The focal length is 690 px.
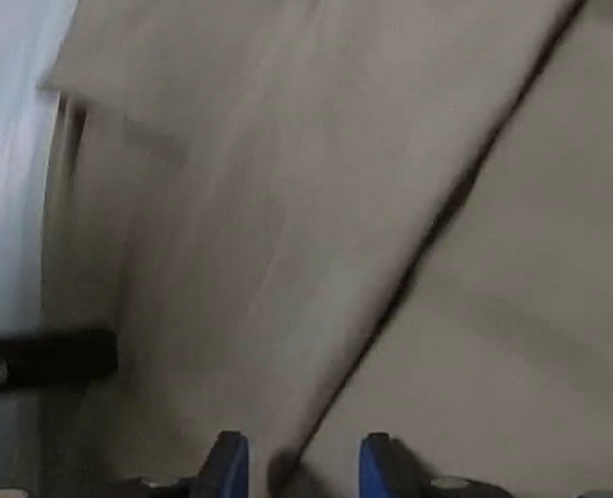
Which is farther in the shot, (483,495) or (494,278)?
(494,278)

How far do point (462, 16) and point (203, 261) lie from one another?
0.374 feet

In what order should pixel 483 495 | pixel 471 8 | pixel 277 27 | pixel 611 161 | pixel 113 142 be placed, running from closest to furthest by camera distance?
pixel 483 495 < pixel 611 161 < pixel 471 8 < pixel 277 27 < pixel 113 142

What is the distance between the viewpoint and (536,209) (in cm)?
15.8

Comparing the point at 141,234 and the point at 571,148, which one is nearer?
the point at 571,148

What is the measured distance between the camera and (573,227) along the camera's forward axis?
0.493 feet

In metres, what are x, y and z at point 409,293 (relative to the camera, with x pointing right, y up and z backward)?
(0.026, -0.011, -0.175)

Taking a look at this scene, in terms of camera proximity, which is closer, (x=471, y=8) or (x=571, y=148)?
(x=571, y=148)

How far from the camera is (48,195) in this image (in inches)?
12.54

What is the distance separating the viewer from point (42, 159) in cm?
35.0

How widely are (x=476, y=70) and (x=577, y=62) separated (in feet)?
0.098

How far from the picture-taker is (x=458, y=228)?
0.561ft

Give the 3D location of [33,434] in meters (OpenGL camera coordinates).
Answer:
(-0.116, -0.077, -0.271)

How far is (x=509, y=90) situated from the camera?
0.173 meters

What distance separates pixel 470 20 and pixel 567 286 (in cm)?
8.7

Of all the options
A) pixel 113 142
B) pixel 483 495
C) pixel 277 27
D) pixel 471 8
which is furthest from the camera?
pixel 113 142

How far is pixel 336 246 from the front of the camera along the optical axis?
194 millimetres

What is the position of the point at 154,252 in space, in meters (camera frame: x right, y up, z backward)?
(-0.056, -0.001, -0.251)

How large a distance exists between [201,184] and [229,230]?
0.093 ft

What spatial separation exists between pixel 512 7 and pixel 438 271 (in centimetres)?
7.8

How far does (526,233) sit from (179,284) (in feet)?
0.403

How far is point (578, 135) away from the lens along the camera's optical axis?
15.7 cm

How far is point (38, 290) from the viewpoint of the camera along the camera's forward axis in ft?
1.001
